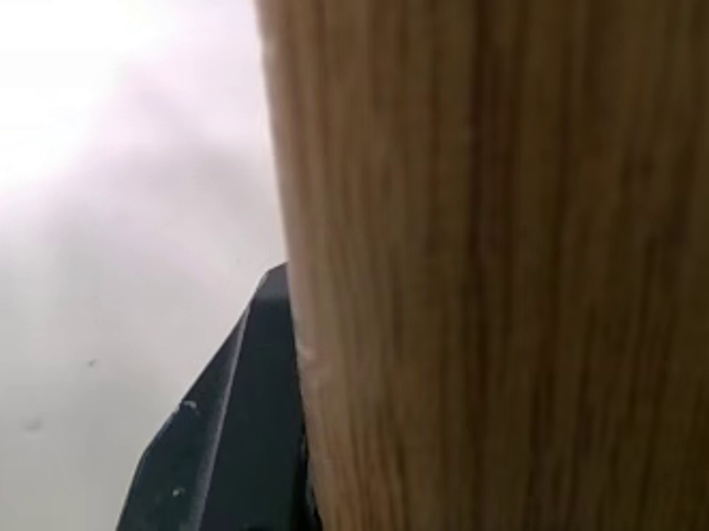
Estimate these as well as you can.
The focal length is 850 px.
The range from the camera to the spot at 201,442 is 6.6 cm.
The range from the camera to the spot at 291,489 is 6.1 cm.
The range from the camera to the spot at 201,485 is 6.2 cm.
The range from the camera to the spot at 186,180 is 25.3 cm.
